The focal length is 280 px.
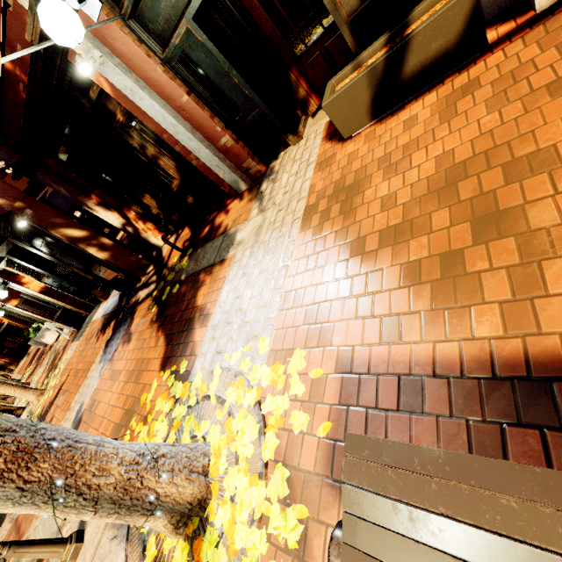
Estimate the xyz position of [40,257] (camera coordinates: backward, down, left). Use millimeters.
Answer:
(-8984, -744, 7679)

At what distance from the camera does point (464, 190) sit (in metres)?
1.94

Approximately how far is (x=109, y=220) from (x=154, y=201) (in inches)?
61.8

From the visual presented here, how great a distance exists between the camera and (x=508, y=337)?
1.36 meters

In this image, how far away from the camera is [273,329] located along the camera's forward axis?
260 centimetres

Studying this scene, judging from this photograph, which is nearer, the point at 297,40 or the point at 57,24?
the point at 57,24

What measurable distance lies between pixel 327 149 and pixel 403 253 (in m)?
2.32

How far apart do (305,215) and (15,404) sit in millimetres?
17841

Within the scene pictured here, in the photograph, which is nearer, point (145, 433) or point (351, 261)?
point (351, 261)

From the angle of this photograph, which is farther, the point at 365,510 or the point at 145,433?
the point at 145,433

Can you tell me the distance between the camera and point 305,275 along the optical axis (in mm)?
2711

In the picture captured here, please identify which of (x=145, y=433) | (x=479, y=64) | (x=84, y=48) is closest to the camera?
(x=479, y=64)

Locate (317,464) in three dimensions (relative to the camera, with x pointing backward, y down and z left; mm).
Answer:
(-1704, 1116, -221)

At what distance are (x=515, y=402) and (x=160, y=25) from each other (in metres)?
5.29

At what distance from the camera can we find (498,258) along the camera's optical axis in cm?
157

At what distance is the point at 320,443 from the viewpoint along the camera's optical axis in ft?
5.75

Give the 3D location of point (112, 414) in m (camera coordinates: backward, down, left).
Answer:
(-4.38, 2.07, 2.62)

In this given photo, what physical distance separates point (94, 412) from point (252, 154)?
213 inches

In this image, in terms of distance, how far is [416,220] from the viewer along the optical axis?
2.11 metres

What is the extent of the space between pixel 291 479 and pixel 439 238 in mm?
1834

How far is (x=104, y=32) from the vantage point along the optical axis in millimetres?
3725

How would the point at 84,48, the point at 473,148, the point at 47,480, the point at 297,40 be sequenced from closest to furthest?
the point at 47,480 < the point at 473,148 < the point at 84,48 < the point at 297,40

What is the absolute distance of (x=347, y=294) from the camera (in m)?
2.21
